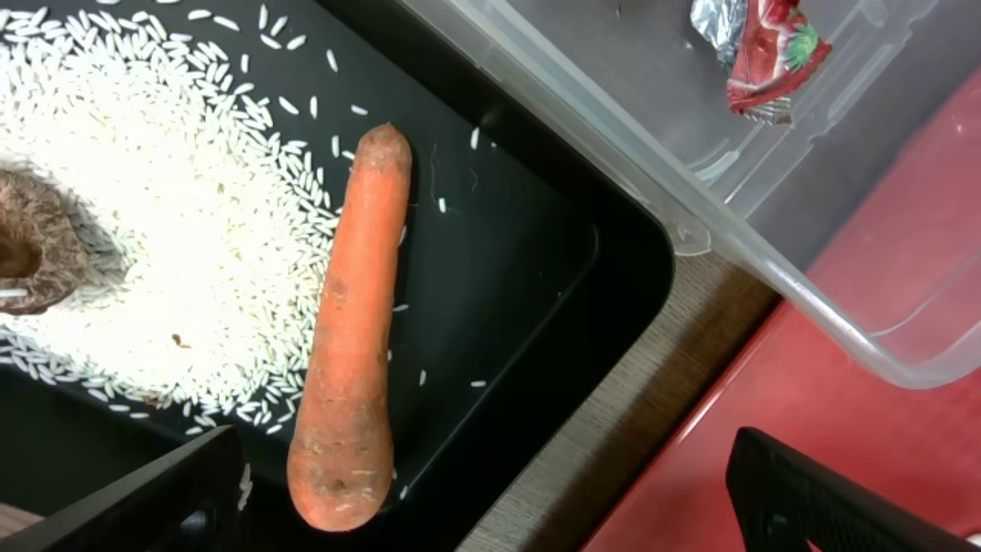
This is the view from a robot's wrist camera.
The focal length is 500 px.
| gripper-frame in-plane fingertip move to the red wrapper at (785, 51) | 9.4 cm to the right, 6.8 cm up |
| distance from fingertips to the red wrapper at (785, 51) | 15.4 cm |
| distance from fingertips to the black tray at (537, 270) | 11.0 cm |
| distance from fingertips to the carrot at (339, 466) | 9.6 cm |
